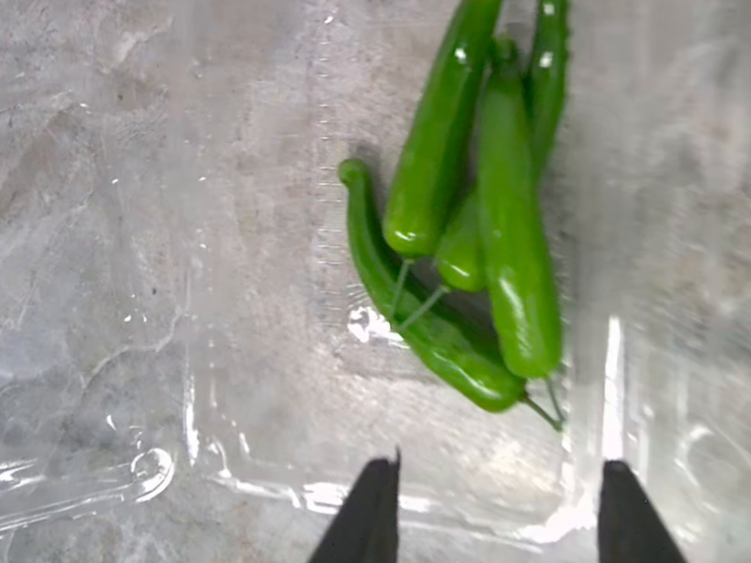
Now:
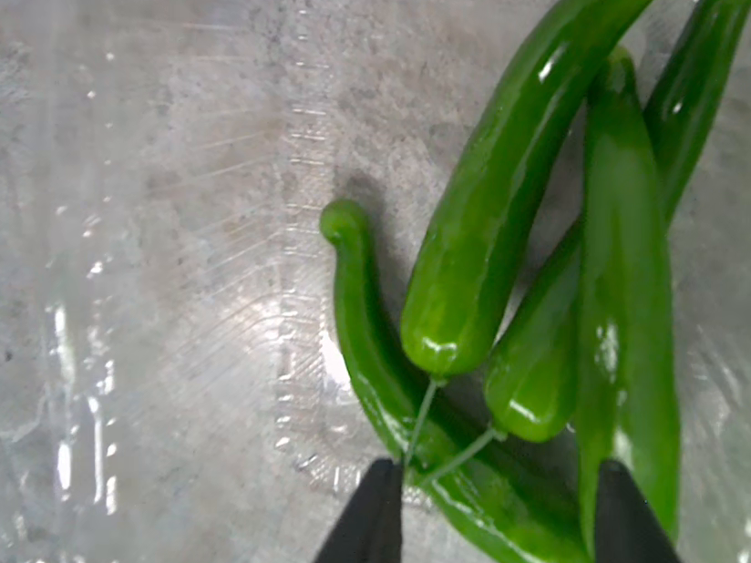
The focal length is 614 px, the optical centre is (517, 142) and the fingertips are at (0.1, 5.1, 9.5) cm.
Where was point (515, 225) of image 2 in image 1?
[451, 153]
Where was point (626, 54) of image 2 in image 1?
[508, 36]
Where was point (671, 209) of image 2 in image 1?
[544, 131]
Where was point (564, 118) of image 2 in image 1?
[475, 82]
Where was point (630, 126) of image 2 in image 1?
[509, 80]
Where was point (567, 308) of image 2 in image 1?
[482, 202]
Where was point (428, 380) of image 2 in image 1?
[402, 260]
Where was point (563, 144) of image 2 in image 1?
[477, 99]
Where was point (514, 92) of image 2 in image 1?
[439, 69]
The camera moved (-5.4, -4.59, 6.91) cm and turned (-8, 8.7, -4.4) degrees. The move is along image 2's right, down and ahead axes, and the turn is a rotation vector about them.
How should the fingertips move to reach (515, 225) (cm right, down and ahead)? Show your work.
Same point in image 1: (451, 153)
Lens distortion: small
With the camera's turn undone = (451, 153) rotated by (8, -8.7, 4.4) degrees = (356, 57)
Parallax in y = 57 - 225 = -168 px
Pixels from centre = 57 - 142 = -85 px
Depth = (focal length * move down - pixels from centre * move ahead) / parallax = (614 * (-4.59) - (-85) * 6.91) / (-168) = (-2818.26 - (-587.35)) / (-168) = -2230.91 / (-168) = 13.3 cm
Right of the camera = (x - centre x) * depth / focal length = (515 - 517) * 13.3 / 614 = 0.0 cm
Down from the camera = (y - centre y) * depth / focal length = (225 - 142) * 13.3 / 614 = 1.8 cm
Offset = (right, down, depth) - fingertips = (0.0, 1.8, 13.3) - (0.1, 5.1, 9.5) = (-0.1, -3.3, 3.8) cm
Is that point where the fingertips would close? no
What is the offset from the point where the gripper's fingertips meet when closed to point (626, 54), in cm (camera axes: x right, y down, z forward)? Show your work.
Same point in image 1: (508, 36)
Lens distortion: small
With the camera's turn undone = (508, 36) rotated by (8, -8.7, 4.4) degrees = (424, -61)
Parallax in x = 424 - 626 = -202 px
Pixels from centre = 424 - 517 = -93 px
Depth = (focal length * move right - pixels from centre * move ahead) / parallax = (614 * (-5.4) - (-93) * 6.91) / (-202) = (-3315.6 - (-642.63)) / (-202) = -2672.97 / (-202) = 13.2 cm
Right of the camera = (x - centre x) * depth / focal length = (626 - 517) * 13.2 / 614 = 2.3 cm
Down from the camera = (y - centre y) * depth / focal length = (54 - 142) * 13.2 / 614 = -1.9 cm
Offset = (right, down, depth) - fingertips = (2.3, -1.9, 13.2) - (0.1, 5.1, 9.5) = (2.2, -7.0, 3.7) cm
Is that point where the fingertips would close? no
